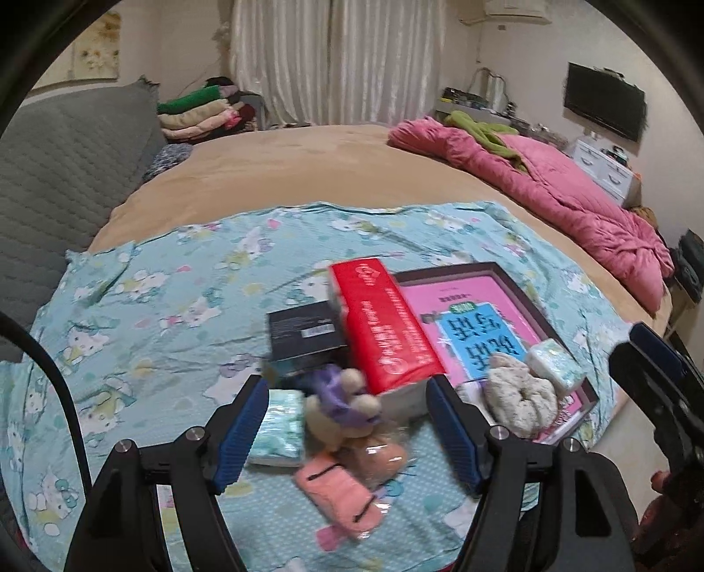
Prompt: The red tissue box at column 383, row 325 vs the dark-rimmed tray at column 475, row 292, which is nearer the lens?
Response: The red tissue box.

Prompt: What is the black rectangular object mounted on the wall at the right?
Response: It is a flat-screen TV.

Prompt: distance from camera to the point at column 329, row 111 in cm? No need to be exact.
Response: 224 centimetres.

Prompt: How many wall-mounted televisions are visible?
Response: One

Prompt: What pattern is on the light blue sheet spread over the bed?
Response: White cartoon characters

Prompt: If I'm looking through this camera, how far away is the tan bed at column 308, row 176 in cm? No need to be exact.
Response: 74 centimetres.

